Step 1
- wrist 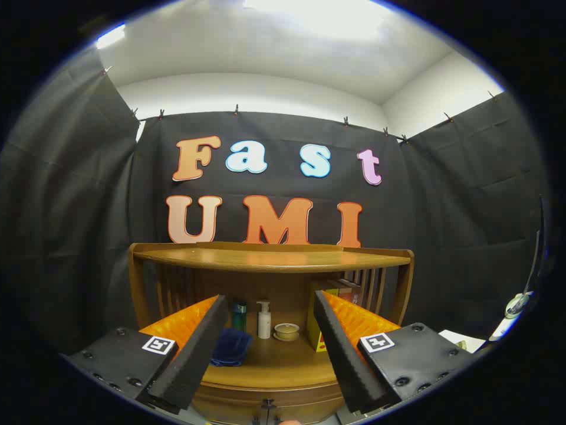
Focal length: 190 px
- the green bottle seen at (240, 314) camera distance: 58.3 cm
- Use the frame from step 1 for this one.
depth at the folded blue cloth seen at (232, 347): 42.5 cm
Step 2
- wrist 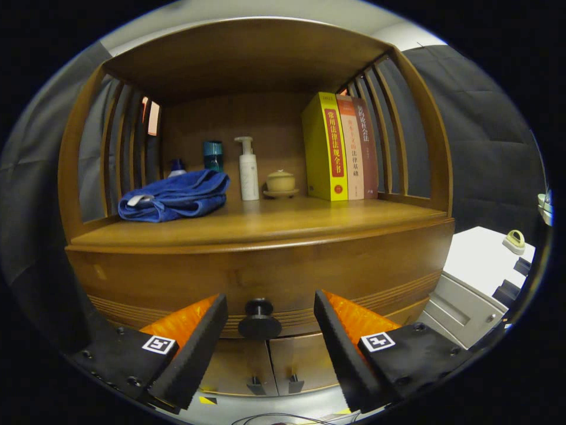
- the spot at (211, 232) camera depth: 18.5 cm
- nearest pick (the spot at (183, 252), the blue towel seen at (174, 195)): the spot at (183, 252)
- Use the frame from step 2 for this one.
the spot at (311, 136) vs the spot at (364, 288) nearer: the spot at (364, 288)
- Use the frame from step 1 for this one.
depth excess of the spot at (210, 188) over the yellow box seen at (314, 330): 49.0 cm
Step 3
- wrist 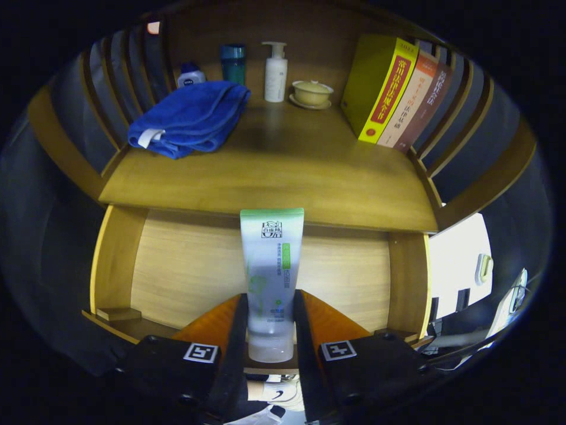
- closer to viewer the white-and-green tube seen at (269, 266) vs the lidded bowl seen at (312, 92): the white-and-green tube
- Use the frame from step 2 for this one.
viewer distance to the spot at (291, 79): 42.0 cm
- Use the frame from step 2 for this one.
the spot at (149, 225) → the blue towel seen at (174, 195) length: 7.1 cm
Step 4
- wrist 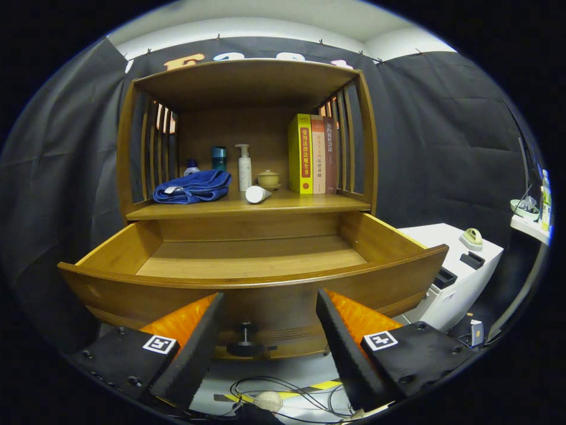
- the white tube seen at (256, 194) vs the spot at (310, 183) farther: the spot at (310, 183)
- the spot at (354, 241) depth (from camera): 44.6 cm
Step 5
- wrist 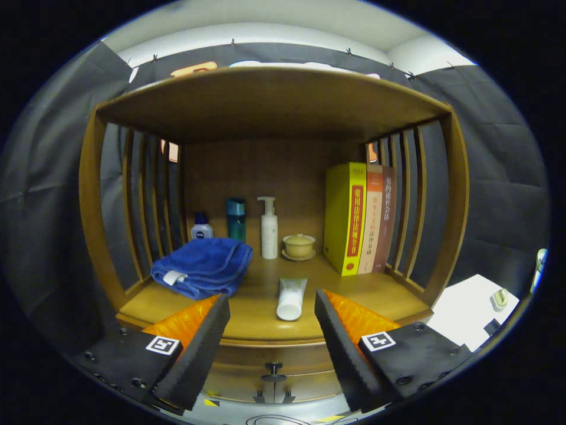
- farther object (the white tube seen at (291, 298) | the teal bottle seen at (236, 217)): the teal bottle
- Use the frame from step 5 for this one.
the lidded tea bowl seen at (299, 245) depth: 46.1 cm
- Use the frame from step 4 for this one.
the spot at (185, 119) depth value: 58.6 cm
